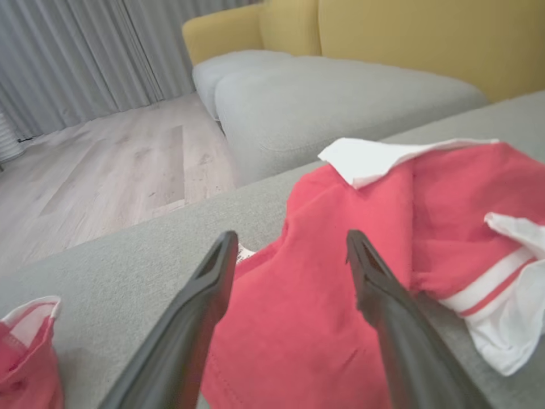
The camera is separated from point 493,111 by 0.39 metres.
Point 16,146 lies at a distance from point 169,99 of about 1.51 metres.
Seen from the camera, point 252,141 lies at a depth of 0.66 metres.
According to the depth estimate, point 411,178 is 0.20 metres from the camera.
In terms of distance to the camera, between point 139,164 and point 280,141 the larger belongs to point 139,164.
